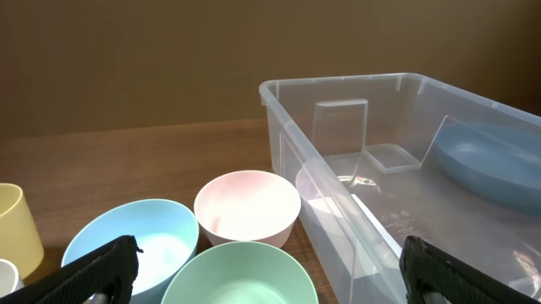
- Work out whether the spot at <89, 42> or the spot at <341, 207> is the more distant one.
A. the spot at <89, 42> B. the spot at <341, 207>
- A
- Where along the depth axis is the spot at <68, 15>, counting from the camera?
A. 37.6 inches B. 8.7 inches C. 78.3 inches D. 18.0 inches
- D
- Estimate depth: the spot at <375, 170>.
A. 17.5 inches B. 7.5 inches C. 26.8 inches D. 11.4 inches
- A
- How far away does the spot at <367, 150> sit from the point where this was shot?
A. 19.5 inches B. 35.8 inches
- A
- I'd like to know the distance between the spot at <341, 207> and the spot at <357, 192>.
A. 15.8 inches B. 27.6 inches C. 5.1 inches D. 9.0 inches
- D
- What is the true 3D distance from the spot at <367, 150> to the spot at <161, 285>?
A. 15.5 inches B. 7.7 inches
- A
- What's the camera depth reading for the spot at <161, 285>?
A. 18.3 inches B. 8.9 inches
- B
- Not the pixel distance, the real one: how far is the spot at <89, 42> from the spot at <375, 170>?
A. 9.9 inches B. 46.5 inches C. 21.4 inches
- C
